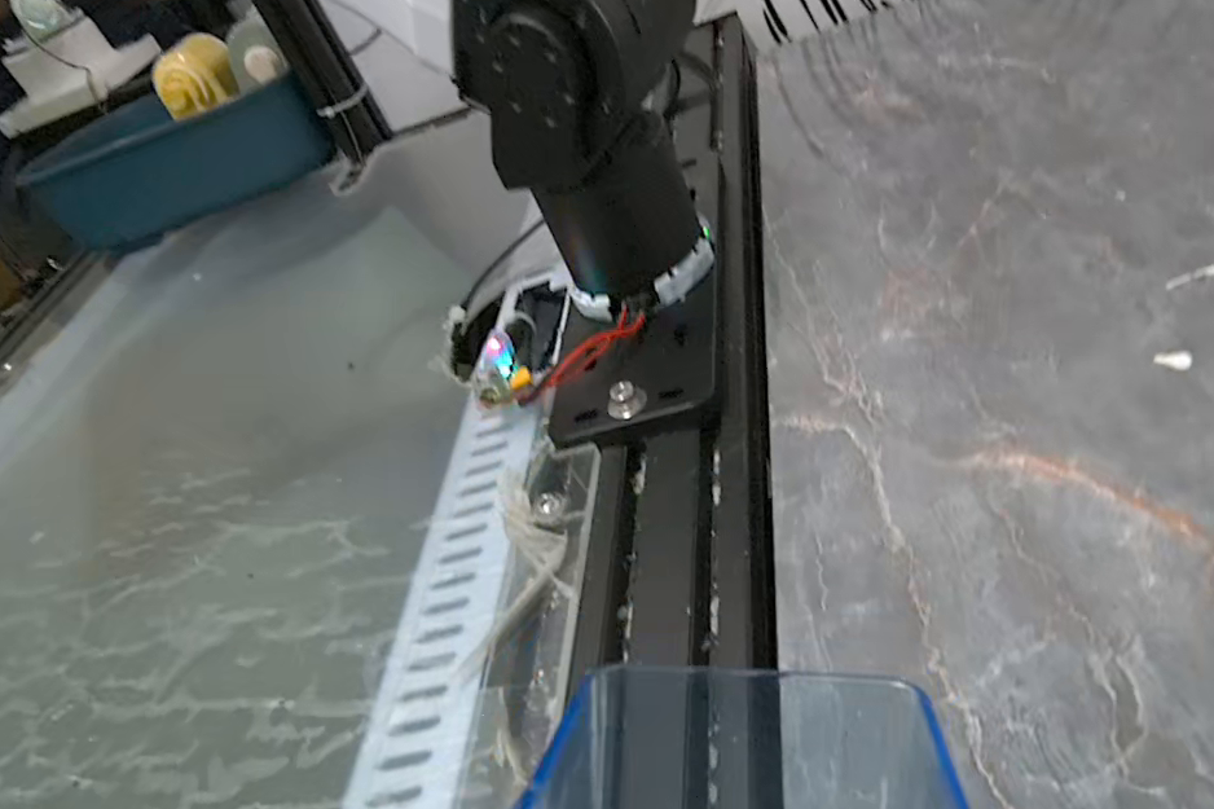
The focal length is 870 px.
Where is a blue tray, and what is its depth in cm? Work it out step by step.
Pixel: (144, 172)
Opposite edges: (45, 211), (306, 102)
Apparent size = sqrt((306 - 45)^2 + (211 - 102)^2) = 283 px
Actual size ≈ 22.1 cm
Distance = focal length * actual size / apparent size = 870 * 22.1 / 283 = 67.9 cm
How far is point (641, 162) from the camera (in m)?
0.348
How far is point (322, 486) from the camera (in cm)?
37.7
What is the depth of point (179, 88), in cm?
64.5
